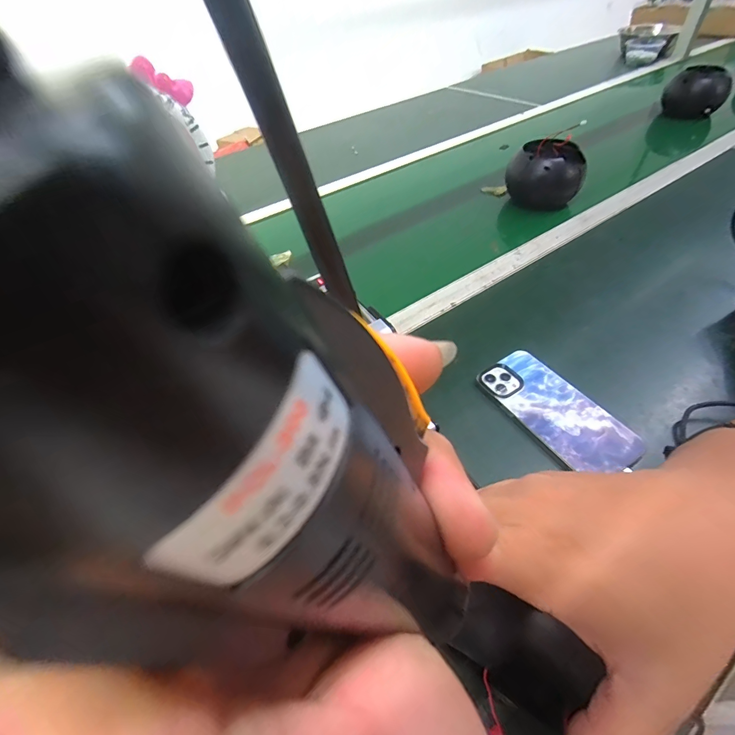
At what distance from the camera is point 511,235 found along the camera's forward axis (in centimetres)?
76.2

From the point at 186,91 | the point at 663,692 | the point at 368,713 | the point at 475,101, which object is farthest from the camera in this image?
the point at 475,101

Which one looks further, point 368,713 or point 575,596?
point 575,596

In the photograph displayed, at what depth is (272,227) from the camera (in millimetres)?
1023

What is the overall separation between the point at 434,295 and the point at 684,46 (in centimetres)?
133.5

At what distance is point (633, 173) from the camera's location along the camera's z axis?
1315 millimetres

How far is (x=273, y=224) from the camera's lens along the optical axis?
1.020 meters

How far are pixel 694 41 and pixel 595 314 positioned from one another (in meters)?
1.359

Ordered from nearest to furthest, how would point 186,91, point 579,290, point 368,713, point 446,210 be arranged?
point 368,713 < point 579,290 < point 186,91 < point 446,210

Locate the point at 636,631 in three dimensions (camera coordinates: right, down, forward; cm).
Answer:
(10.5, 10.2, 15.3)

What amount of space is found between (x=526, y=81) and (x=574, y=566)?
189.5 centimetres

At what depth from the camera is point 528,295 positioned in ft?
1.793

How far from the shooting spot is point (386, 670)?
6.7 centimetres

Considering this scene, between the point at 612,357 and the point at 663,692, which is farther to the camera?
the point at 612,357

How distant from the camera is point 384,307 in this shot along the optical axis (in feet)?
3.356

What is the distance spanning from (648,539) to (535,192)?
633 mm

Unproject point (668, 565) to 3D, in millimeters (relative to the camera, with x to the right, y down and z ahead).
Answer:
(120, 78, 155)

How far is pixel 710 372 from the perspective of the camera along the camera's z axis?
0.430 meters

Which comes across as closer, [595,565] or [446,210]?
[595,565]

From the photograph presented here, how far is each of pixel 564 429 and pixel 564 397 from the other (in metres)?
0.042

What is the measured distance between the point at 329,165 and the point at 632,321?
130.0 centimetres

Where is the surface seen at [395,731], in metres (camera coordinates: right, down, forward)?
(0.004, 0.054, 0.059)

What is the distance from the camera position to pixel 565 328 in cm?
49.7
